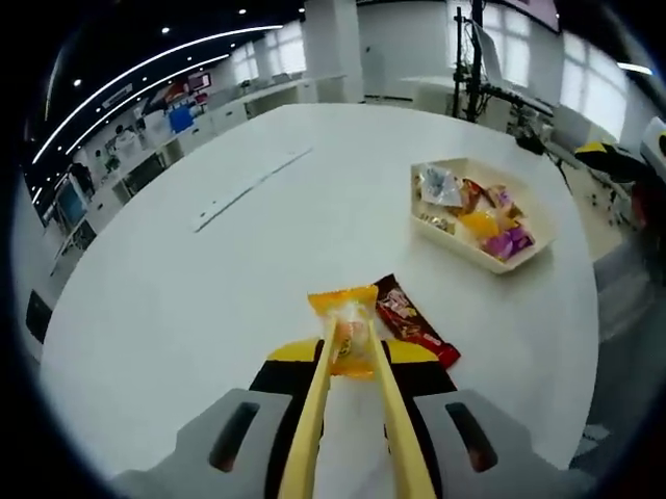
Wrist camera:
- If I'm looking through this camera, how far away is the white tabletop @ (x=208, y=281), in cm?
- 22.5 centimetres
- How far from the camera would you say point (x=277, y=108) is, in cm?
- 91.3 centimetres
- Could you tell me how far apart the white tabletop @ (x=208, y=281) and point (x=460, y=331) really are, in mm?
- 276 millimetres
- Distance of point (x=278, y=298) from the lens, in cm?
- 20.4 centimetres
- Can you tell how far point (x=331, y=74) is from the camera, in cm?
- 324.6 centimetres
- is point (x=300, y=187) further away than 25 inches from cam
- No
